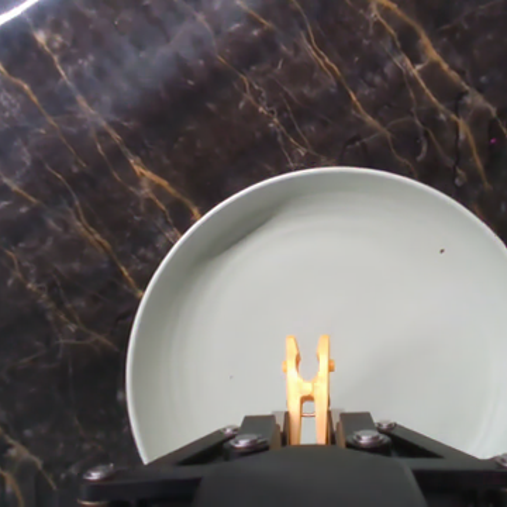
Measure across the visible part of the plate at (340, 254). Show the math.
True span ~ 12.1 cm
Opposite edges: (336, 168), (339, 407)
Span in the image = sqrt((339 - 336)**2 + (407 - 168)**2) = 239 px
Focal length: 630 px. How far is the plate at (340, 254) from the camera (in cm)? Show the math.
Depth = focal length * true span / span in the image = 630 * 12.1 / 239 = 31.9 cm
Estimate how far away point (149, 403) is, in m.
0.301
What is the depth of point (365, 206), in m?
0.310
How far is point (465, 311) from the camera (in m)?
0.319
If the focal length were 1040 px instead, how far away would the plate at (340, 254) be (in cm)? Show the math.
Depth = focal length * true span / span in the image = 1040 * 12.1 / 239 = 52.7 cm
